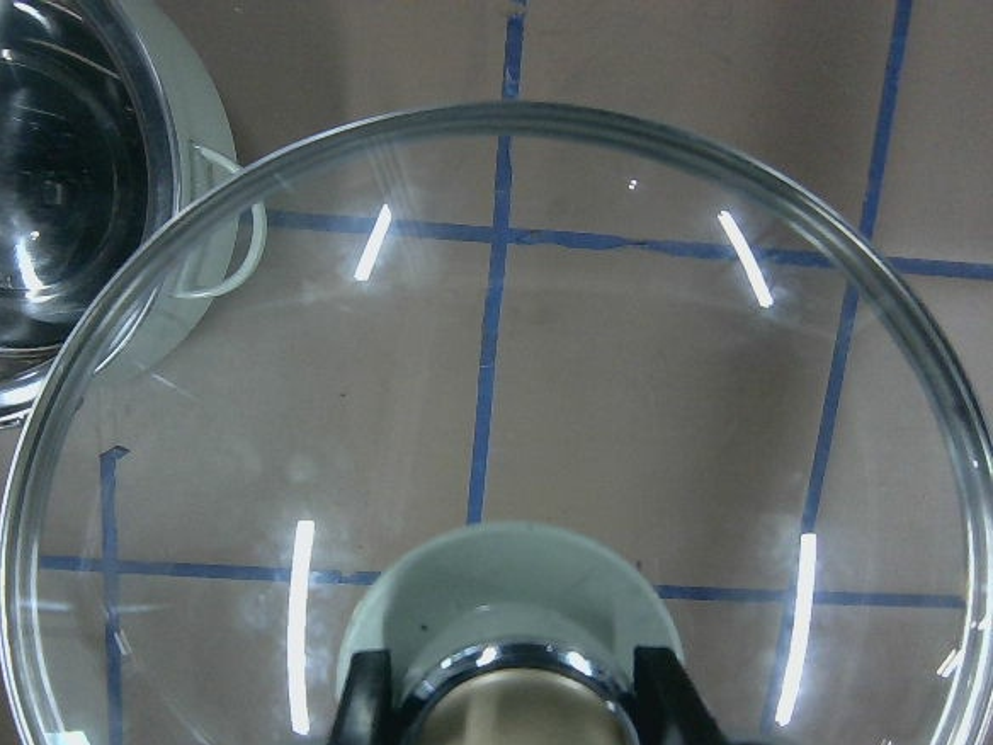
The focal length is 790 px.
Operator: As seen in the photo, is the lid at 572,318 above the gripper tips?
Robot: Yes.
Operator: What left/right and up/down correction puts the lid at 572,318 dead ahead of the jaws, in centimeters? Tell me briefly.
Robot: Slide 6.4 cm right and 7.6 cm up.
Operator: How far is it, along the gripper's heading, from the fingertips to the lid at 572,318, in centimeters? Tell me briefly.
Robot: About 36.0 cm, forward only.
